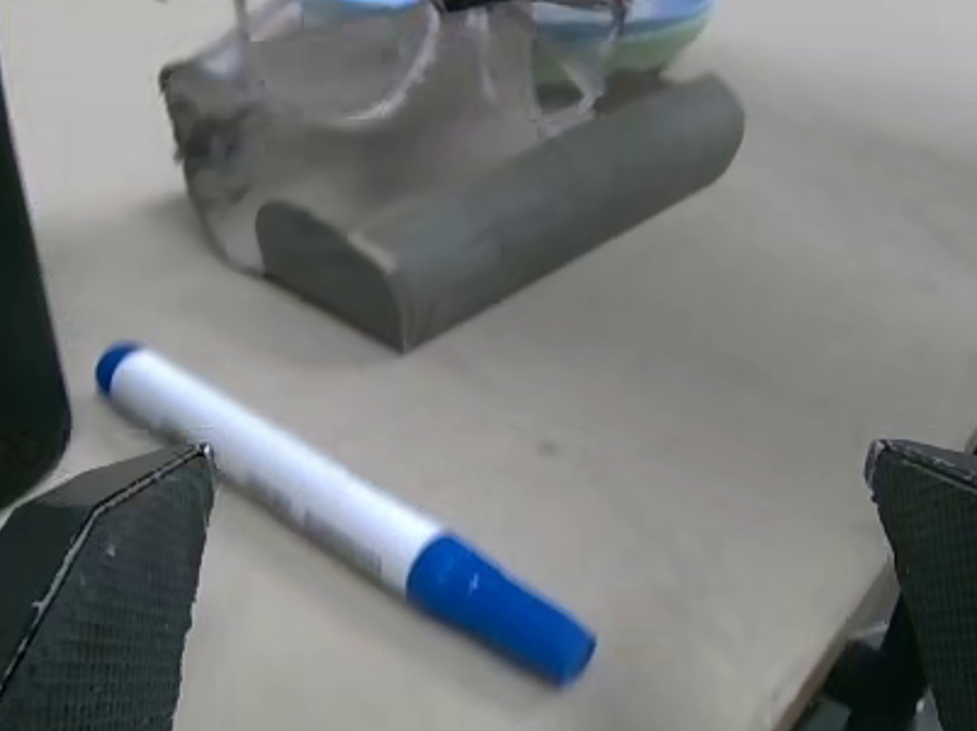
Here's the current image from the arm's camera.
How wide does the blue-capped marker measure? (Unit: mm)
-> 13 mm
what depth is the blue-capped marker at
A. 106 mm
B. 166 mm
-> B
